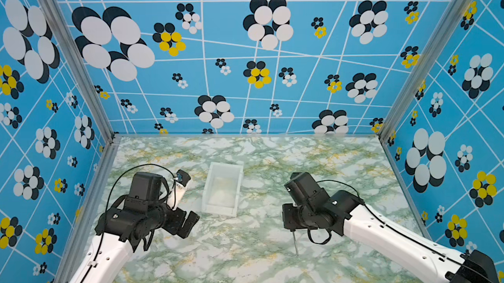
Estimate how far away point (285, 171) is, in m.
1.108
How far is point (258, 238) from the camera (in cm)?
93.5
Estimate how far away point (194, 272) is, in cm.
86.8
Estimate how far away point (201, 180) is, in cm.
107.9
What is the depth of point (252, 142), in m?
1.207
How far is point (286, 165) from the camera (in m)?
1.126
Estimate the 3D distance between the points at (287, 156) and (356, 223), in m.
0.641
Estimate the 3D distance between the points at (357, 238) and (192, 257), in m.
0.521
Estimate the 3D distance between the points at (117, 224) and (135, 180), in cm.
9.8
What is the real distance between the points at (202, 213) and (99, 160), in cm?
53.4
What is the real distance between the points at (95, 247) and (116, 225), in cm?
5.1
